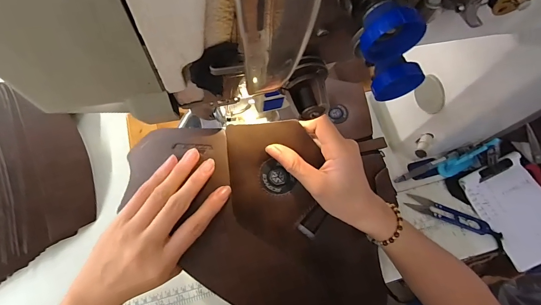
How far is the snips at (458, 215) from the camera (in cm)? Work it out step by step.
Edges: (412, 199), (500, 233)
Real size ≈ 14.0 cm
Size in pixels = √((500 − 412)² + (233 − 199)²) = 94 px
Focal length ≈ 310 px
Depth = focal length × real size ÷ size in pixels = 310 × 14.0 ÷ 94 = 46.2 cm
